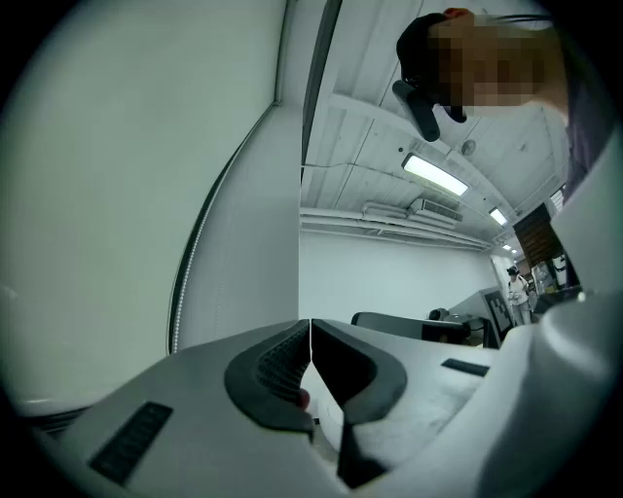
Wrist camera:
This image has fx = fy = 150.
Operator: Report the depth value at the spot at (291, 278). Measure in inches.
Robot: About 10.8 inches
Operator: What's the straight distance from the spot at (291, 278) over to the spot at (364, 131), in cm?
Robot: About 143.6 centimeters
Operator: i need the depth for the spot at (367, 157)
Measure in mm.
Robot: About 1272 millimeters
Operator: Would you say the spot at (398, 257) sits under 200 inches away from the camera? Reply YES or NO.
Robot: YES
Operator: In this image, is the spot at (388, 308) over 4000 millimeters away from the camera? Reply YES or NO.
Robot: NO
